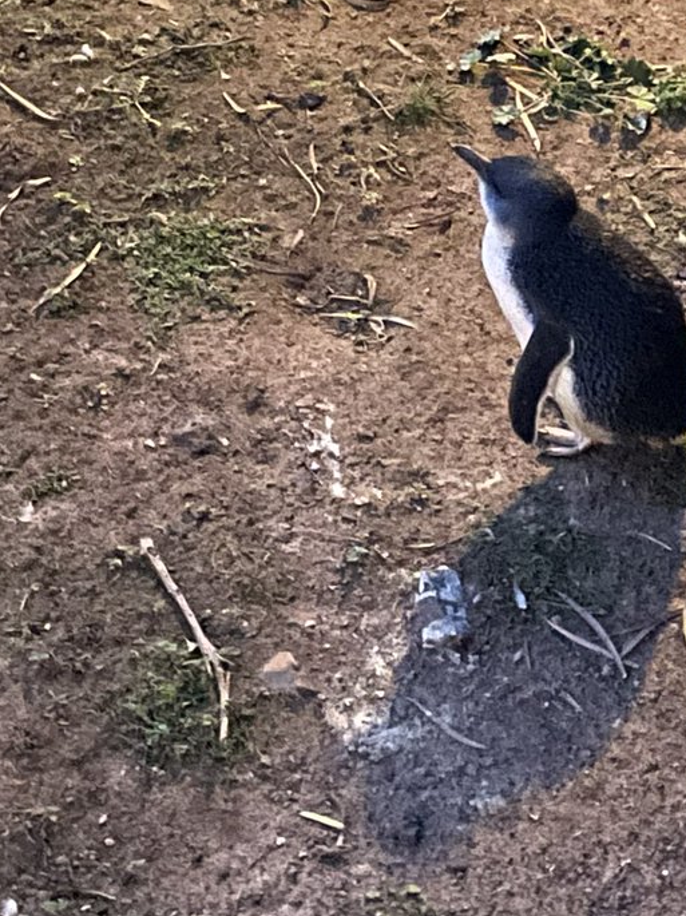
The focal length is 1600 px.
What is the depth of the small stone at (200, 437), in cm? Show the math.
Edge pixels: (174, 447), (226, 438)
True size ≈ 12.4 cm
Apparent size = √((226 − 174)² + (447 − 438)²) = 53 px
Depth = focal length × true size ÷ apparent size = 1600 × 12.4 ÷ 53 = 374.3 cm
